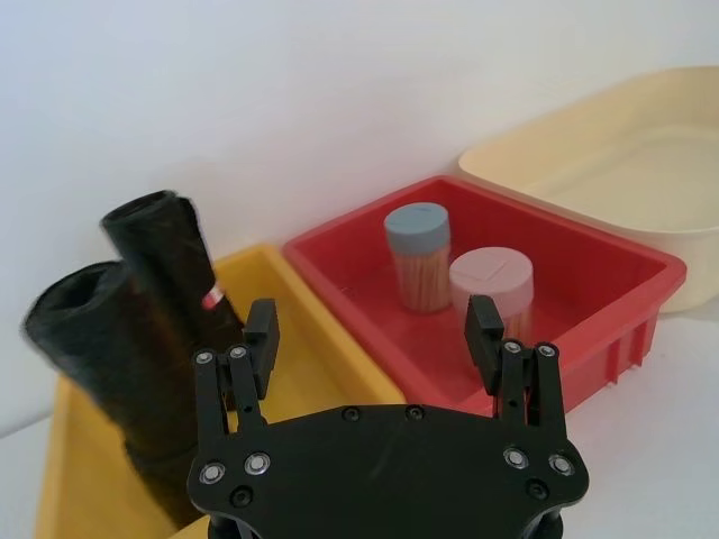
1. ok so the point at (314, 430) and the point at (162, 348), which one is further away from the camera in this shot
The point at (162, 348)
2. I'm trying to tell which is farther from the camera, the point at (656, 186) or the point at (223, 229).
The point at (656, 186)
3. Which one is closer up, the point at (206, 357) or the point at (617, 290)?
The point at (206, 357)
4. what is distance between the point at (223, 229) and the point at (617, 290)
30.7 cm
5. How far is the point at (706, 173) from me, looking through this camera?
49.3 cm
